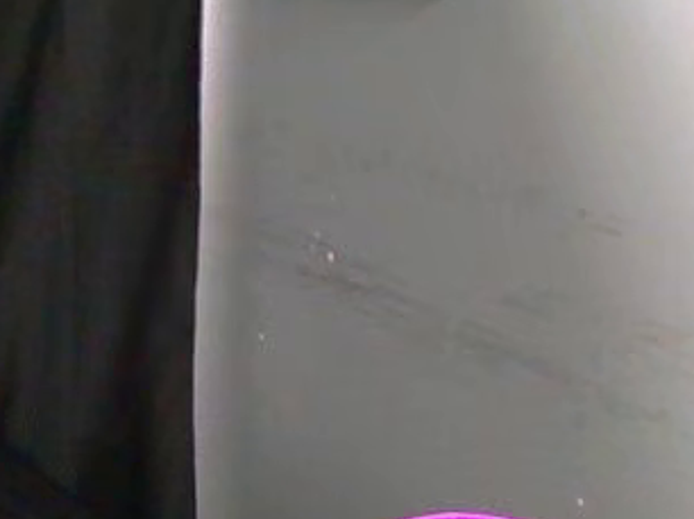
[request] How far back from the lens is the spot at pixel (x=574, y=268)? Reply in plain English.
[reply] In this image, the depth of the spot at pixel (x=574, y=268) is roughly 0.738 meters.
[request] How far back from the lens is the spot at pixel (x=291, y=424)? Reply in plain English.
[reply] In this image, the depth of the spot at pixel (x=291, y=424) is roughly 0.981 meters.
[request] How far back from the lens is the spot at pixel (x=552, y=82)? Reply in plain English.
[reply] In this image, the depth of the spot at pixel (x=552, y=82) is roughly 0.743 meters.
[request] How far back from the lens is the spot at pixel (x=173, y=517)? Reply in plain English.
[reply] In this image, the depth of the spot at pixel (x=173, y=517) is roughly 0.977 meters.
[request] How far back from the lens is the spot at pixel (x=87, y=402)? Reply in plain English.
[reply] In this image, the depth of the spot at pixel (x=87, y=402) is roughly 1.000 meters.
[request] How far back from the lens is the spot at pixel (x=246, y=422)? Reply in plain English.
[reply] In this image, the depth of the spot at pixel (x=246, y=422) is roughly 1.030 meters.
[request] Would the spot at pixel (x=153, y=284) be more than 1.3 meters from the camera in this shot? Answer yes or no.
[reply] no
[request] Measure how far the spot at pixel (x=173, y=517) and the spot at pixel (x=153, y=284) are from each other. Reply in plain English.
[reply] Straight-line distance, the spot at pixel (x=173, y=517) to the spot at pixel (x=153, y=284): 0.258 meters.
